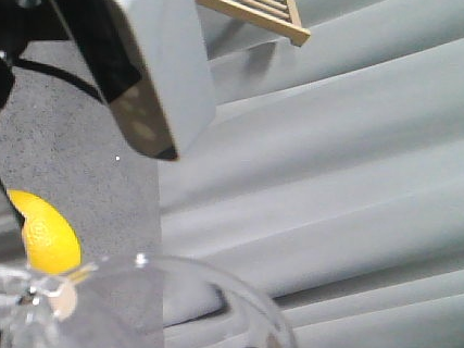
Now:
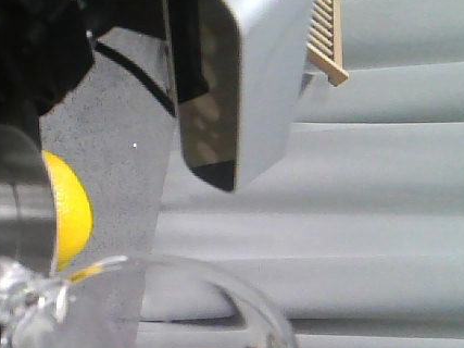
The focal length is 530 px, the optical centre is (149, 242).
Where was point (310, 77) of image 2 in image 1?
[273, 45]
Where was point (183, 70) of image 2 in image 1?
moved
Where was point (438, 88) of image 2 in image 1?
[403, 21]
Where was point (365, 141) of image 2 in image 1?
[344, 93]
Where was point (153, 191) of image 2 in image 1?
[149, 198]
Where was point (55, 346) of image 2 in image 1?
moved
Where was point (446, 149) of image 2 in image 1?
[426, 79]
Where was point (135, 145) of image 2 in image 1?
[118, 158]
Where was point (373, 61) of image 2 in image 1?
[332, 12]
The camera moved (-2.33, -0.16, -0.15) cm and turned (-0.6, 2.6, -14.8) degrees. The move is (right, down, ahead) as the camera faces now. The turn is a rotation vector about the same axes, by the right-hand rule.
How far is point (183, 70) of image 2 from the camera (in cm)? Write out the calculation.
Match in image 1: it moved, so can't triangulate
Depth by eye ≈ 13.9 cm
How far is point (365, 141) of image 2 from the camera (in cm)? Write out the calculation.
Match in image 1: (344, 93)
Lens distortion: small
With the camera's turn undone = (344, 93) rotated by (0.6, -2.6, 14.8) degrees = (349, 141)
Shift in x = 349 − 365 = -16 px
Pixels from centre = 349 − 149 = 200 px
Depth = (focal length × move right − pixels from centre × move ahead) / shift = (530 × (-2.33) − 200 × (-0.15)) / (-16) = (-1234.9 − (-30)) / (-16) = -1204.9 / (-16) = 75.3 cm
